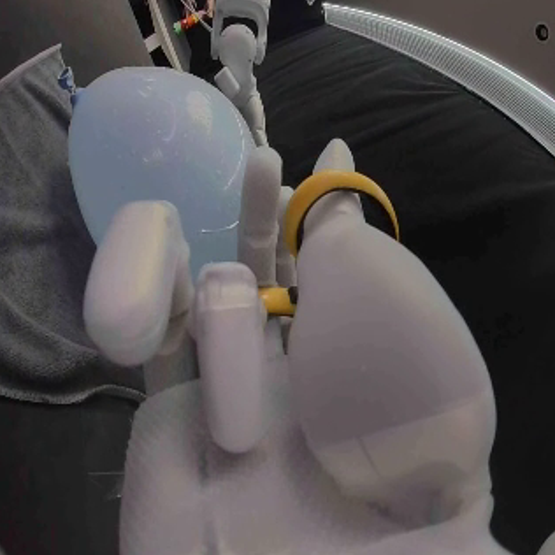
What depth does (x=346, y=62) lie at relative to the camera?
1.581 metres

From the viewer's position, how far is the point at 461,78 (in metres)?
1.070

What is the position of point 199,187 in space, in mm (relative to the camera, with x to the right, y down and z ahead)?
(-60, -52, 169)

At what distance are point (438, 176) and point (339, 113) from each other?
0.681m

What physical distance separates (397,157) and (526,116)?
94.5cm

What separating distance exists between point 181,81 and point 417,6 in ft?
6.743

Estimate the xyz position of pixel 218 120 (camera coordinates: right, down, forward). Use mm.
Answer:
(-52, -100, 175)

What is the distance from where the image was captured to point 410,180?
2.975ft

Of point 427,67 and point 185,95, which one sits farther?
point 427,67

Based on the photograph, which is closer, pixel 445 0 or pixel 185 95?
pixel 185 95

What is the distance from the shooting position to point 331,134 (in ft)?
3.831

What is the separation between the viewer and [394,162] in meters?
0.974

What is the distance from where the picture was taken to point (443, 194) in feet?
2.702

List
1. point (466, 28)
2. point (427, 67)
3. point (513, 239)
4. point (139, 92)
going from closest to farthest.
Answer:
point (139, 92) < point (513, 239) < point (466, 28) < point (427, 67)

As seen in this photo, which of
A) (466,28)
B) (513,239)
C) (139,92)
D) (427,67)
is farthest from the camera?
(427,67)

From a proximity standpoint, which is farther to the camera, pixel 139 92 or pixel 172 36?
pixel 172 36

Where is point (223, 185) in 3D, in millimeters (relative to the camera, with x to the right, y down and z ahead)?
(-43, -56, 179)

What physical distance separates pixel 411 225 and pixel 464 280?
270mm

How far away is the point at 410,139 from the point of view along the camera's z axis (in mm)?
1015

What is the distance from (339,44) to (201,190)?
2.493 meters

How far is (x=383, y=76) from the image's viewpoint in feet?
4.449

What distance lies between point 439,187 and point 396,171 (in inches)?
8.46

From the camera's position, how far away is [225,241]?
193mm
